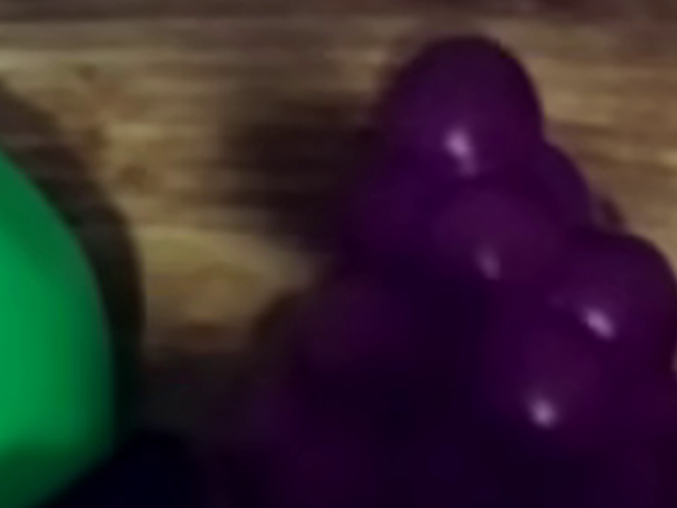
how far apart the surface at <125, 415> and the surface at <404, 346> About 6.7 cm.
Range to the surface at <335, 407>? Roughly 10.7 cm from the viewpoint.
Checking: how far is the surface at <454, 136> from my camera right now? Around 10.9 cm.
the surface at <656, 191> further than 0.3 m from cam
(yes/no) no
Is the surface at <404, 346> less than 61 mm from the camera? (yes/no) no
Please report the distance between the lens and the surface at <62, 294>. Somewhere near 11.8 cm.
